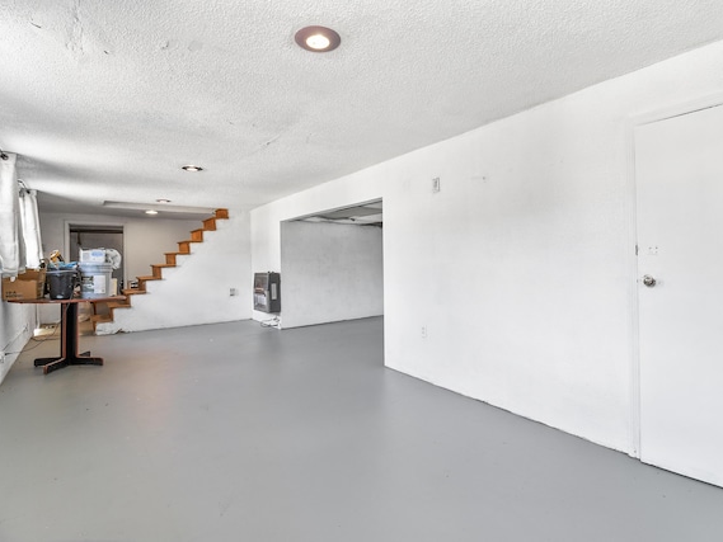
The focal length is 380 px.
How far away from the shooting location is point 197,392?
322 cm

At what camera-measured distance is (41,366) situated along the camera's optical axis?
4.06 metres

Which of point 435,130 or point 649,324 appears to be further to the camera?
point 435,130

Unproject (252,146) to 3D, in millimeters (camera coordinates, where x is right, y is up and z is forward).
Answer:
(-982, 1118, 3408)

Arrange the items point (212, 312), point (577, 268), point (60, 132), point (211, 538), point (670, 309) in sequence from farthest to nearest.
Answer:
1. point (212, 312)
2. point (60, 132)
3. point (577, 268)
4. point (670, 309)
5. point (211, 538)

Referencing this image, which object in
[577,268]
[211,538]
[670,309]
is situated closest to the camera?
[211,538]

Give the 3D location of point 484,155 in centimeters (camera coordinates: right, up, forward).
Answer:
(95, 89, 293)

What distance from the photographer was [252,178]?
462 centimetres

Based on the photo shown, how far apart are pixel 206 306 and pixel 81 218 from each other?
321cm

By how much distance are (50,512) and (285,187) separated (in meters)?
4.14

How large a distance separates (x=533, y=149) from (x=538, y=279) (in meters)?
0.90

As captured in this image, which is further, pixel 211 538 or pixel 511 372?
pixel 511 372

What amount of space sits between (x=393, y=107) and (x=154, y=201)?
5126mm

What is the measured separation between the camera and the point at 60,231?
23.9 ft

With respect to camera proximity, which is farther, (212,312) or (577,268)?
(212,312)

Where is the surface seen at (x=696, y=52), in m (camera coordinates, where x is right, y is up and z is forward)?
(1.69, 1.10, 1.91)

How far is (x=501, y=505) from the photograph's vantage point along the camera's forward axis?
67.5 inches

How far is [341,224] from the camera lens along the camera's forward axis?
6987 mm

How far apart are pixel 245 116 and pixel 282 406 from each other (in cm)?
216

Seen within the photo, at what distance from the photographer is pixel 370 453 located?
2180 millimetres

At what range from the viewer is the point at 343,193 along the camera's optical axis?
460 centimetres

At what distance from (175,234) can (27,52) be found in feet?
24.6

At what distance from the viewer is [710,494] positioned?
179cm
